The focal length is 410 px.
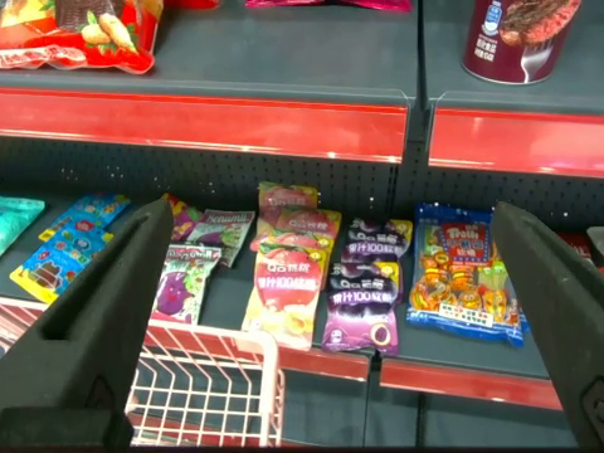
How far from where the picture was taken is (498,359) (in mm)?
567

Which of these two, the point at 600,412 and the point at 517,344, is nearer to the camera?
the point at 600,412

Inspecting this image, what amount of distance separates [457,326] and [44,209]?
0.80 meters

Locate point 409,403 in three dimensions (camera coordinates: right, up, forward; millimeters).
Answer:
(231, -380, 867)

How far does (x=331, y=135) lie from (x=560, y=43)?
166mm

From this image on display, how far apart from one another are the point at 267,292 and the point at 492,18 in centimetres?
46.7

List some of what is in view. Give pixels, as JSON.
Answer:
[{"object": "pink wire cart", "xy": [191, 378]}]

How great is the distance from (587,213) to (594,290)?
0.72 m

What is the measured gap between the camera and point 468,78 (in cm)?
30.5

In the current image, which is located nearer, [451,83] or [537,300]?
[537,300]

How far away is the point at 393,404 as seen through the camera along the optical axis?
0.86 meters

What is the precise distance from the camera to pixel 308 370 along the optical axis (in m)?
0.61

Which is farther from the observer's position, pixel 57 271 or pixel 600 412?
pixel 57 271

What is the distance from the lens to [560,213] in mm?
683

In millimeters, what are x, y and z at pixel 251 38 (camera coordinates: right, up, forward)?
(-46, 172, 376)

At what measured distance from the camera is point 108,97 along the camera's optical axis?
331 mm

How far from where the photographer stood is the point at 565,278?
0.303ft

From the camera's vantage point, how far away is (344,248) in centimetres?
68.2
